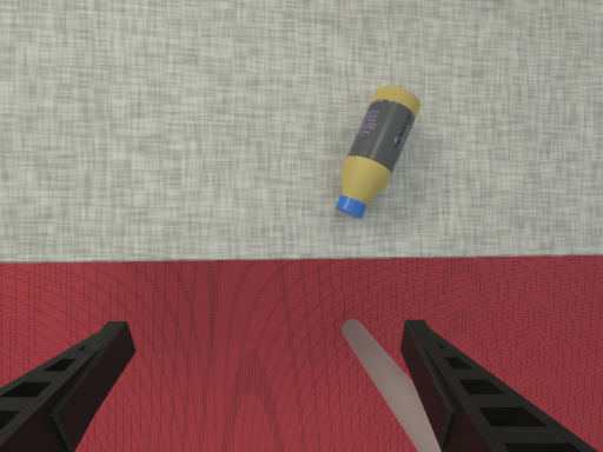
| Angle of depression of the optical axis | 85 deg |
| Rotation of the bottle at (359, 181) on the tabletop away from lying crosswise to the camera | 66 deg |
